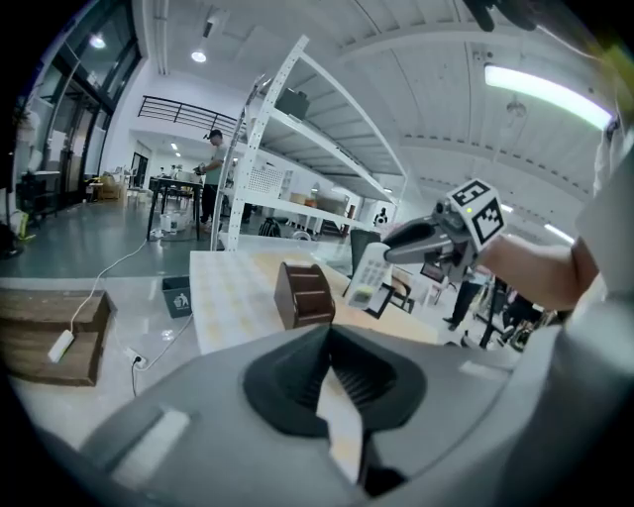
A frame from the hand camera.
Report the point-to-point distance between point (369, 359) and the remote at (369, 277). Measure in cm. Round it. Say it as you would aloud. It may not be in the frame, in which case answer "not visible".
Nineteen centimetres

